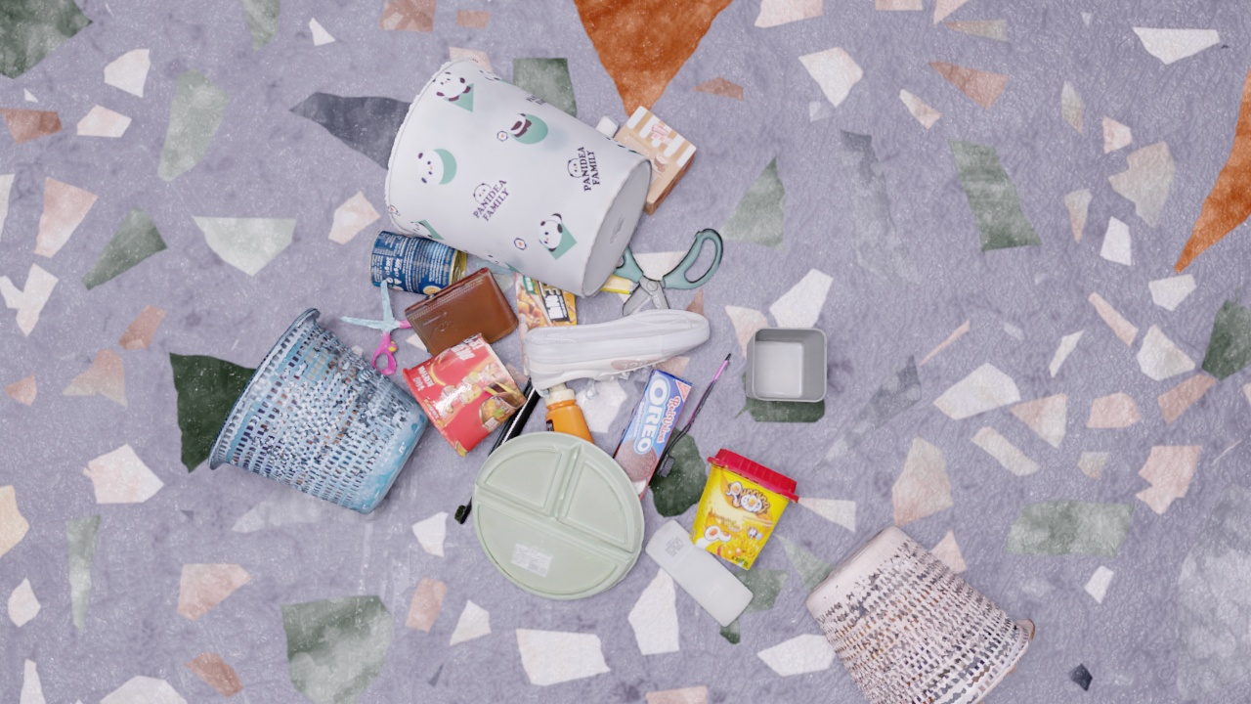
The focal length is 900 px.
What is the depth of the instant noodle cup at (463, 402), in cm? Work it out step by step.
Edge pixels: (439, 353), (492, 432)
Real size ≈ 12.0 cm
Size in pixels = sqrt((492 - 439)^2 + (432 - 353)^2) = 95 px
Depth = focal length * real size / size in pixels = 900 * 12.0 / 95 = 113.7 cm
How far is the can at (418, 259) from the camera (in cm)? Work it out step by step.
Edge pixels: (371, 256), (463, 274)
Real size ≈ 12.3 cm
Size in pixels = sqrt((463 - 371)^2 + (274 - 256)^2) = 94 px
Depth = focal length * real size / size in pixels = 900 * 12.3 / 94 = 117.8 cm
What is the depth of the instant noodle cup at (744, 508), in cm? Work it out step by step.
Edge pixels: (760, 464), (716, 555)
Real size ≈ 12.8 cm
Size in pixels = sqrt((760 - 716)^2 + (555 - 464)^2) = 101 px
Depth = focal length * real size / size in pixels = 900 * 12.8 / 101 = 114.1 cm
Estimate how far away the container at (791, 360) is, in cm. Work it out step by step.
Edge pixels: (745, 365), (827, 365)
Real size ≈ 10.4 cm
Size in pixels = 827 - 745 = 82 px
Depth = focal length * real size / size in pixels = 900 * 10.4 / 82 = 114.1 cm
